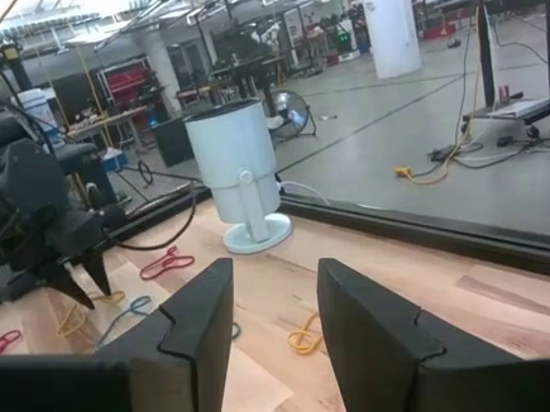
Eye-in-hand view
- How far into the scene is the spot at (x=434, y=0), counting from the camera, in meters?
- 4.01m
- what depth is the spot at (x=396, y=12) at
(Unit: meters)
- 4.19m
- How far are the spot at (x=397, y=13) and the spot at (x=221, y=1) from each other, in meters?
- 1.85m
